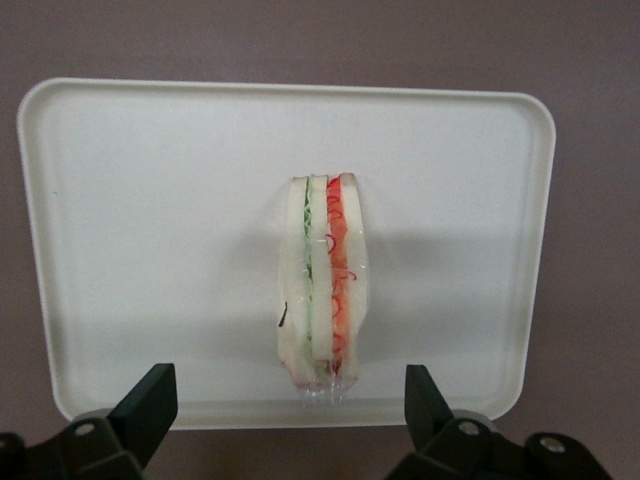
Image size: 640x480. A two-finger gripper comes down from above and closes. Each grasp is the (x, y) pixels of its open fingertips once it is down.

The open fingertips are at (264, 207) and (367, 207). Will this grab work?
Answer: No

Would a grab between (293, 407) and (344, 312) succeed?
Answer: No

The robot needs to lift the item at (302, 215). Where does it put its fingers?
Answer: [[265, 295], [385, 299]]

